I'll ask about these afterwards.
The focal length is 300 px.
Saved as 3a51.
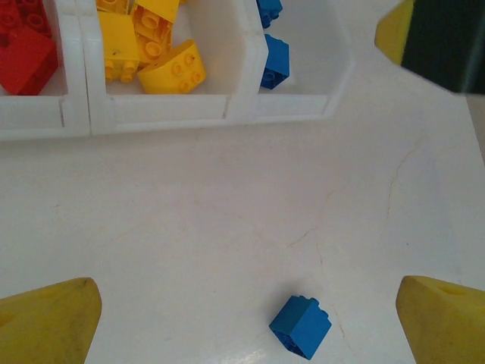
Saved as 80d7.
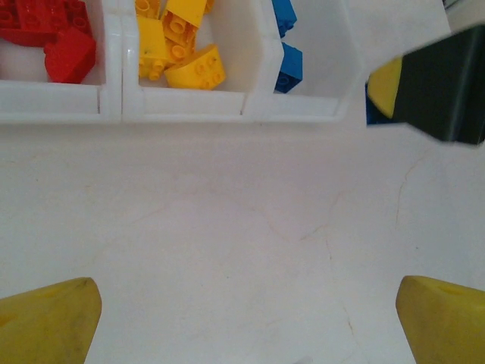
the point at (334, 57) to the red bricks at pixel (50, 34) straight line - 27.6cm
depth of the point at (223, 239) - 27.6cm
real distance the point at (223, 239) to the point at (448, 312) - 21.7cm
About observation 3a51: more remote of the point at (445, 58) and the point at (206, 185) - the point at (206, 185)
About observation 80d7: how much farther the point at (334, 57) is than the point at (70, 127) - 9.7cm
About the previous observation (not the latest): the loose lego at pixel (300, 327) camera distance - 25.5cm
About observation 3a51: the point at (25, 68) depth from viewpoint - 19.2cm
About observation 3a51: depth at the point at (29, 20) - 20.7cm
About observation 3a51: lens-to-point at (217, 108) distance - 24.8cm
